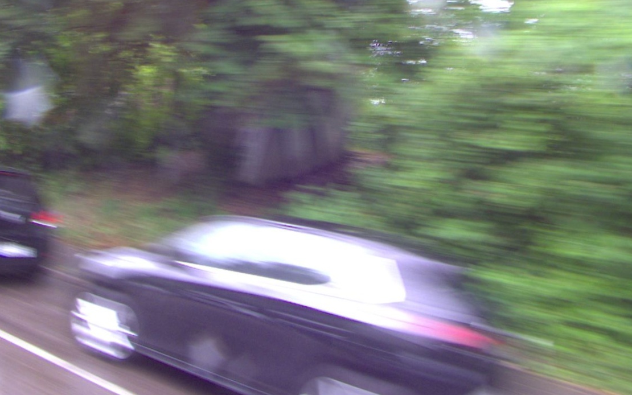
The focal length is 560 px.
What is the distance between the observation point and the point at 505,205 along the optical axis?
22.4ft

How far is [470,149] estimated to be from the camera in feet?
23.5

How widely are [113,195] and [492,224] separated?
30.1 feet

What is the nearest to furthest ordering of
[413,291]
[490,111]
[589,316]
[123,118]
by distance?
[413,291]
[589,316]
[490,111]
[123,118]

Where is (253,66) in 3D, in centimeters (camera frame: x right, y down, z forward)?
(-103, -203, 907)

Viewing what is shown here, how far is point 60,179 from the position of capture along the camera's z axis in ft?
44.3

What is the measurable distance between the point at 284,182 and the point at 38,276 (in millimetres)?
6639

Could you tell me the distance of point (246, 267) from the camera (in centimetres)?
414

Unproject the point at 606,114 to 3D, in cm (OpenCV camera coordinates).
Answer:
(305, -85, 609)

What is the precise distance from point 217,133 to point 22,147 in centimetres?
603

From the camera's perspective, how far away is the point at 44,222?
23.1 feet

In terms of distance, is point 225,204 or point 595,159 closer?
point 595,159

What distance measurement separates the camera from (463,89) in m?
7.37

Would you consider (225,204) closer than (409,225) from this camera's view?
No

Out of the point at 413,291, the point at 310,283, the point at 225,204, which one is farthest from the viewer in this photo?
the point at 225,204

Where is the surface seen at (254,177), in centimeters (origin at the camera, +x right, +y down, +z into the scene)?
(-150, -46, 1342)

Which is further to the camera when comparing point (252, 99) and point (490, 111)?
point (252, 99)

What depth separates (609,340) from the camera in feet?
20.2

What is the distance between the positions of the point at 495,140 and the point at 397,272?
3888mm

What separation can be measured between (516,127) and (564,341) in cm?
276

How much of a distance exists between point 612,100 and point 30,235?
673cm

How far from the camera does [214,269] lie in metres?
4.18

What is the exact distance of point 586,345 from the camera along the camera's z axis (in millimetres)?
6068
